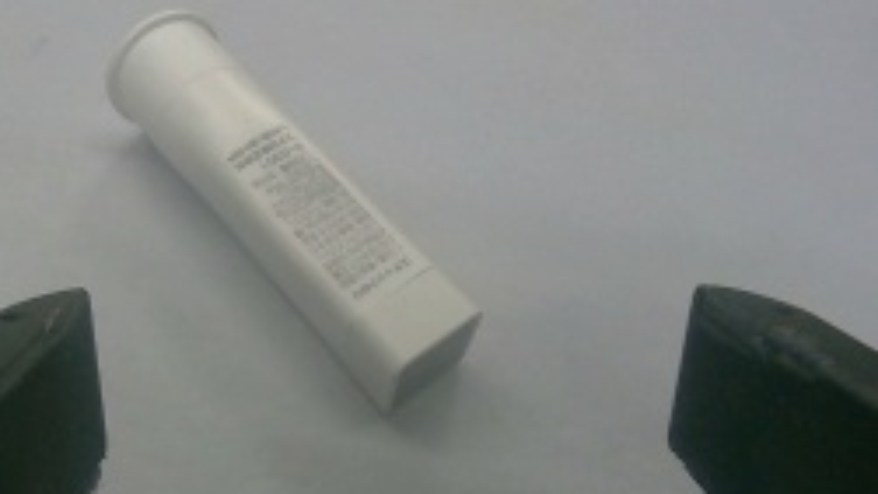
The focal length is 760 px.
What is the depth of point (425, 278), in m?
0.126
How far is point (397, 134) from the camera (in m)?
0.172
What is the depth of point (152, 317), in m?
0.145
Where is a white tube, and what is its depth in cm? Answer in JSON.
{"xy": [383, 310], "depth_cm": 12.4}
